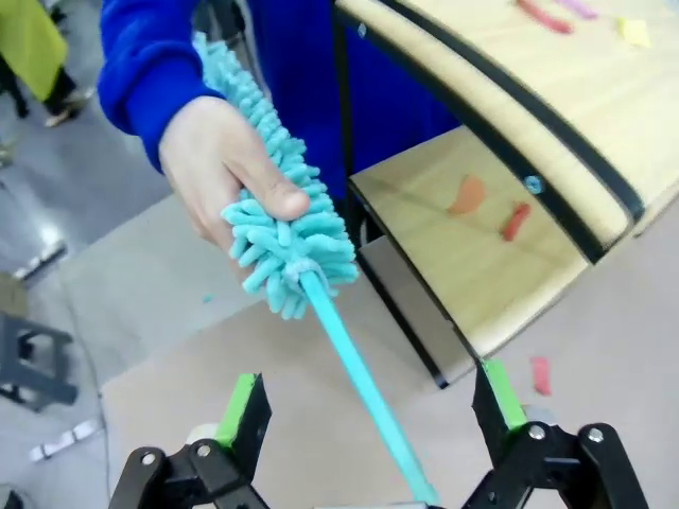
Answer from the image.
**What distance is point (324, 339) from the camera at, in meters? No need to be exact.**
0.45 m.

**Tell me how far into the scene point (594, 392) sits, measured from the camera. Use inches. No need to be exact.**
15 in.

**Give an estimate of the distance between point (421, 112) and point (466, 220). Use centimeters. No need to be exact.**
27 cm.

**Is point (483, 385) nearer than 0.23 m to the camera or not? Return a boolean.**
True

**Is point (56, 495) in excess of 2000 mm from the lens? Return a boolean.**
False

